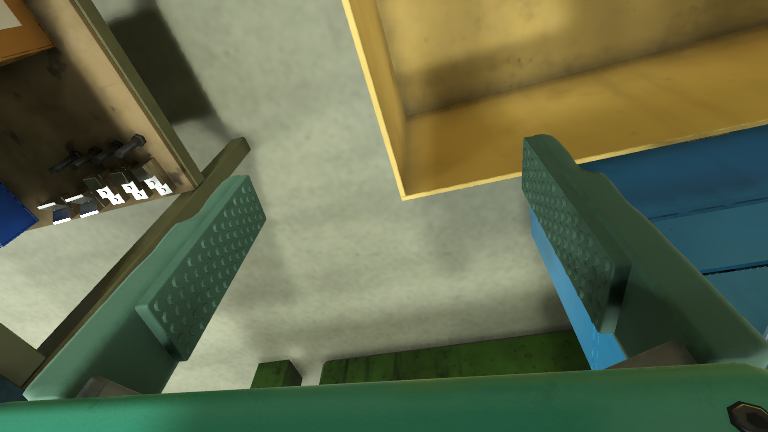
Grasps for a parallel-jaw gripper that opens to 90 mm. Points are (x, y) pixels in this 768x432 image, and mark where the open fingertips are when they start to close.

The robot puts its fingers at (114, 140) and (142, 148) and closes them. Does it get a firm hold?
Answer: Yes

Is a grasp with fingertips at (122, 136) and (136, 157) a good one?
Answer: Yes

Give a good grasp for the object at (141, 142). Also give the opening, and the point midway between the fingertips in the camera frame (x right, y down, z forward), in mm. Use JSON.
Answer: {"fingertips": [[114, 136], [144, 157]], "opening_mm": 61, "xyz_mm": [-501, -135, 727]}

